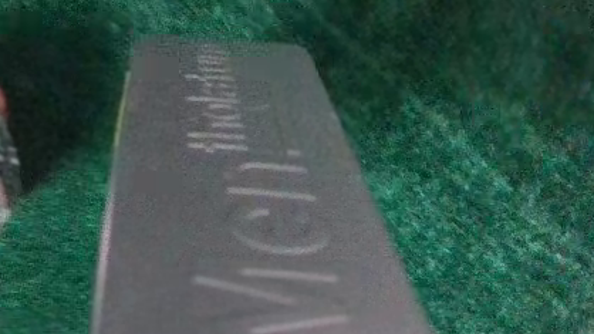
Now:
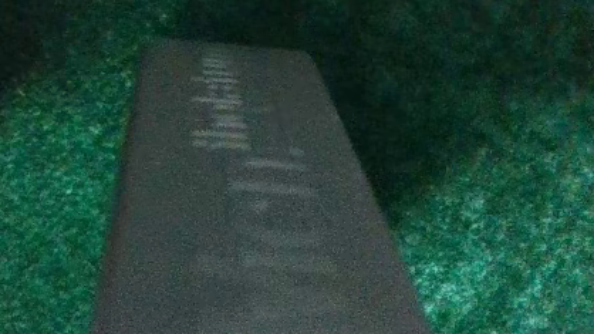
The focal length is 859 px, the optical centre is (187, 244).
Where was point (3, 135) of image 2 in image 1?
[51, 188]
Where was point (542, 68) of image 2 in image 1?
[381, 162]
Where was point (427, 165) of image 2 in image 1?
hidden
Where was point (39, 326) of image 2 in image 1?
[63, 316]
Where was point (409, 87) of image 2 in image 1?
hidden
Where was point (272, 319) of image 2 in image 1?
moved
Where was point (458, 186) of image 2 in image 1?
hidden
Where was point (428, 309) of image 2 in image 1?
hidden
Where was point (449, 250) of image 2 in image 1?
hidden
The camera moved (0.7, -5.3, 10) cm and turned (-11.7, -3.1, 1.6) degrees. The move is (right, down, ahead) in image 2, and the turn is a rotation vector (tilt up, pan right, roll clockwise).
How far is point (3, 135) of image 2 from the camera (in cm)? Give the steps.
In image 1: (51, 188)
Lens distortion: small
With the camera's turn undone = (51, 188) rotated by (11.7, 3.1, -1.6) degrees = (91, 11)
Shift in y = 11 - 135 = -124 px
Pixels from centre = 11 - 244 = -233 px
Depth = (focal length * move down - pixels from centre * move ahead) / shift = (859 * (-5.3) - (-233) * 10) / (-124) = (-4552.7 - (-2330)) / (-124) = -2222.7 / (-124) = 17.9 cm
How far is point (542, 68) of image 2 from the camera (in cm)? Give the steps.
In image 1: (381, 162)
Lens distortion: small
With the camera's turn undone = (381, 162) rotated by (11.7, 3.1, -1.6) degrees = (435, -30)
Shift in x = 435 - 542 = -107 px
Pixels from centre = 435 - 187 = 248 px
Depth = (focal length * move right - pixels from centre * move ahead) / shift = (859 * 0.7 - 248 * 10) / (-107) = (601.3 - 2480) / (-107) = -1878.7 / (-107) = 17.6 cm
